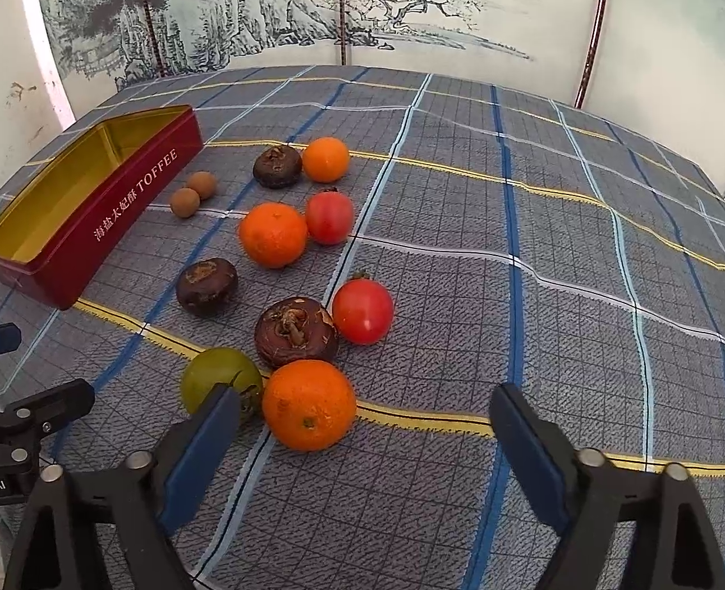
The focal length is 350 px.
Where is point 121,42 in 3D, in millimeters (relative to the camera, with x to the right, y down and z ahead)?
(-652, -676, 563)

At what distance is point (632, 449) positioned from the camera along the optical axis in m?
0.131

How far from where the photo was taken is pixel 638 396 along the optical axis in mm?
148

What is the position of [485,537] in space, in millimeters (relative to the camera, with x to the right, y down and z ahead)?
(52, 103, 113)

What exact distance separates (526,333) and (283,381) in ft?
0.429

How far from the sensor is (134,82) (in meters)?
0.671

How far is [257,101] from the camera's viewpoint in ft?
1.317

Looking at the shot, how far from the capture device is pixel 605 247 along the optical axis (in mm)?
225

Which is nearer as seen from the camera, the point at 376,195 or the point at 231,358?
the point at 231,358

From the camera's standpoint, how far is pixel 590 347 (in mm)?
172

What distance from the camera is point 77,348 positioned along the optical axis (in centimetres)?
16.7

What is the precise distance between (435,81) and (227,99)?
31.7 centimetres

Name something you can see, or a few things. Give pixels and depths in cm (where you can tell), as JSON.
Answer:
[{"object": "fruits", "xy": [363, 312], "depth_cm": 16.0}, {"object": "tin", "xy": [143, 191], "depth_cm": 25.0}, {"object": "green fruit", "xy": [216, 377]}]

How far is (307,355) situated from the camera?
150mm

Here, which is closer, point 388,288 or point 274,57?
point 388,288

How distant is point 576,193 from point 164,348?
34.6cm

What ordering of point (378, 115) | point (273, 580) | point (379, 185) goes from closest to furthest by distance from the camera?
point (273, 580), point (379, 185), point (378, 115)

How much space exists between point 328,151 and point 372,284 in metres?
0.135
